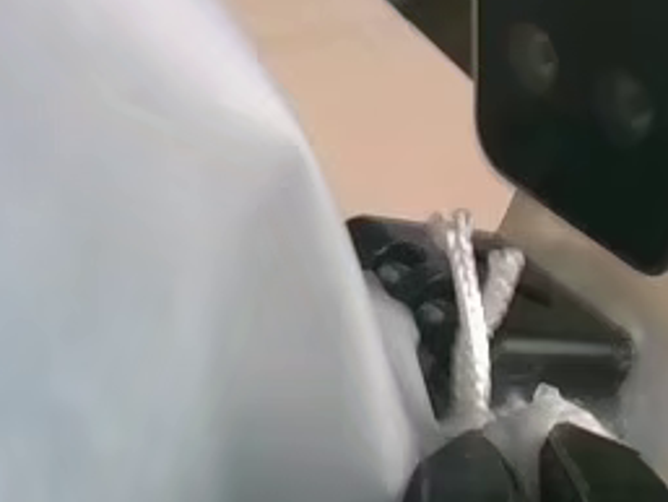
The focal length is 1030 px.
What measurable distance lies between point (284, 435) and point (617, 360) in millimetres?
74

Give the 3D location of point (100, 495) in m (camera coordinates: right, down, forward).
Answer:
(-0.018, 0.019, 0.080)

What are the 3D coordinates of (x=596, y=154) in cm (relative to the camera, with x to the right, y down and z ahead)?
(2.8, -1.0, 11.0)

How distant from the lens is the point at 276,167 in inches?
3.95

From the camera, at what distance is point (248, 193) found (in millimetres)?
97

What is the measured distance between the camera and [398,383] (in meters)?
0.096

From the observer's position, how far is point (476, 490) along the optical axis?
76 mm

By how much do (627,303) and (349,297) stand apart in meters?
0.063

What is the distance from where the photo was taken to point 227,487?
0.084 m

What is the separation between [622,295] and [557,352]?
0.056 feet

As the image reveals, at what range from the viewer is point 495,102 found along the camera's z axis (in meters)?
0.115

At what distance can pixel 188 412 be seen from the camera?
0.280ft

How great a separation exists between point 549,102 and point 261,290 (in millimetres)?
41

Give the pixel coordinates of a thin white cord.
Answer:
[469, 305]

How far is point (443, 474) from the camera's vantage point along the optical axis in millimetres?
79
